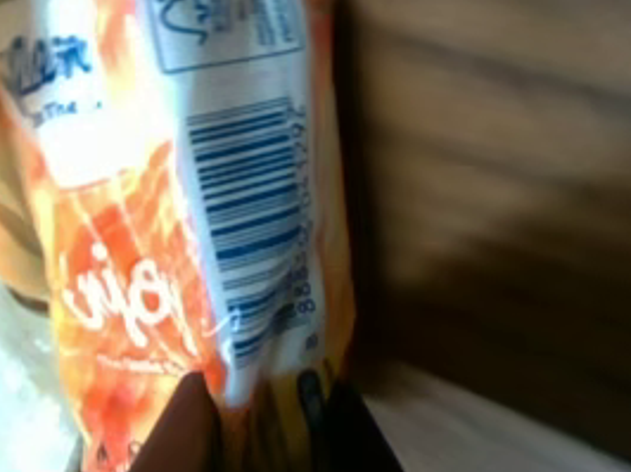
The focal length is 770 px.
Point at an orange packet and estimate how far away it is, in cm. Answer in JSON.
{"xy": [157, 27], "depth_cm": 7.7}
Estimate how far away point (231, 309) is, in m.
0.078
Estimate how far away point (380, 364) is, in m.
0.106
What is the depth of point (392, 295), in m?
0.101
